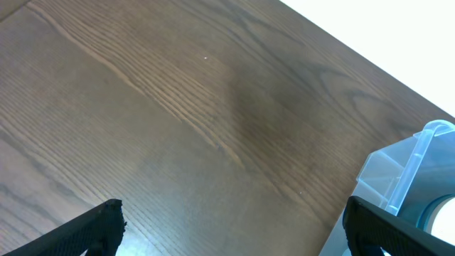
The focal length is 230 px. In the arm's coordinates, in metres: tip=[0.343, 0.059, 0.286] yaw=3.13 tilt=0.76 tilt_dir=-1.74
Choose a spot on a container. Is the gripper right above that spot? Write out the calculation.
Container: at (407, 176)
Going straight down, the gripper lands at: (200, 200)
Error right in the image ~ 0.249 m
Error up in the image ~ 0.031 m
Image right, in the arm's axes = (cos(yaw), sin(yaw)) = (cos(3.13), sin(3.13)) = (-1.000, 0.012)
Image up, in the arm's axes = (-sin(yaw), cos(yaw)) = (-0.012, -1.000)
Move = error right * image right + error up * image up = 0.249 * (-1.000, 0.012) + 0.031 * (-0.012, -1.000) = (-0.249, -0.028) m
Goal = tip + move = (0.343, 0.059) + (-0.249, -0.028) = (0.094, 0.031) m
Distance to move = sqrt((-0.249)**2 + (-0.028)**2) = 0.251 m
Lined up (within 0.02 m)? 0.251 >= 0.02, so no
